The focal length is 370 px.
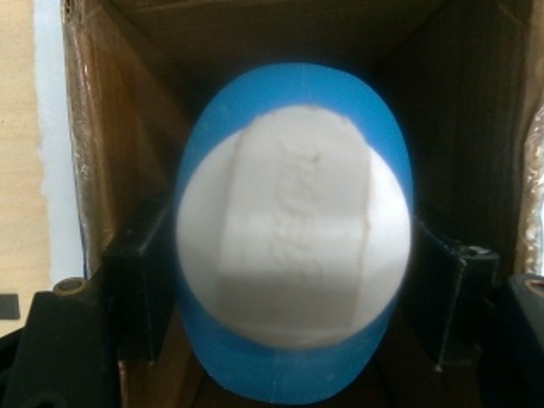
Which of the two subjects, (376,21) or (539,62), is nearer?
(539,62)

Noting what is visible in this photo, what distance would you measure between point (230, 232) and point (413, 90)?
10.0 centimetres

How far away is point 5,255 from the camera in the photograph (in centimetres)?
26.9

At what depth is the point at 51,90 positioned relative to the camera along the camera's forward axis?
24.8 centimetres

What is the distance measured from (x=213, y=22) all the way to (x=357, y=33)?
5.1 cm

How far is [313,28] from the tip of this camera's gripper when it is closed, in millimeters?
67

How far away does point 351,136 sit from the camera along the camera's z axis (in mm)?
73

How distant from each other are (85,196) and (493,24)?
104 mm

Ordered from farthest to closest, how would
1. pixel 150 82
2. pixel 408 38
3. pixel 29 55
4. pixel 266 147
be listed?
pixel 29 55 > pixel 408 38 > pixel 150 82 > pixel 266 147

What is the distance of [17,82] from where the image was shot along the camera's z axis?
0.836 feet

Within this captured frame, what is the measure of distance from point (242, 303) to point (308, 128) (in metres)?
0.037

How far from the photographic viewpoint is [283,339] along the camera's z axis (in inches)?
2.98

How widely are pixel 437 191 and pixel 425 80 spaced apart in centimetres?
4.0

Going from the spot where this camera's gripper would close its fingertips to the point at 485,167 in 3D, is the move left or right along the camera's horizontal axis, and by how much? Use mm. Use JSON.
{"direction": "right", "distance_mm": 52}

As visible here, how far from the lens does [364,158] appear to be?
0.073 meters

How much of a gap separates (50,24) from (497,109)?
0.276 m

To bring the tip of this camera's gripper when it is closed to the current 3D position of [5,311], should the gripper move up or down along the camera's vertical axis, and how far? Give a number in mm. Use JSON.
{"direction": "down", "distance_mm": 77}

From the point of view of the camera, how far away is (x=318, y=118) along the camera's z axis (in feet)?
0.239

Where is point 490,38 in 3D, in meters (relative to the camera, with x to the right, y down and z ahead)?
(0.052, -0.039, 0.091)

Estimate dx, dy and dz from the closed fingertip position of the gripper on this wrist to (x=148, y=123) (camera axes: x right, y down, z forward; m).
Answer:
(-0.041, -0.034, 0.003)

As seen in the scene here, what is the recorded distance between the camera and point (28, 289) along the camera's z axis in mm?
269

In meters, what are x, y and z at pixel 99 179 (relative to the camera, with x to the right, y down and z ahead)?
(-0.041, -0.006, 0.085)

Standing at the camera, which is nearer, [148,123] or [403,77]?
[148,123]

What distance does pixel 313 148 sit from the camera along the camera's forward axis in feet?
0.236

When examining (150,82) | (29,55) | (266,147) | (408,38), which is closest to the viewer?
(266,147)

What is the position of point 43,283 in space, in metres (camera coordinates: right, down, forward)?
(-0.174, 0.060, 0.267)

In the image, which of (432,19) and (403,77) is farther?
(403,77)
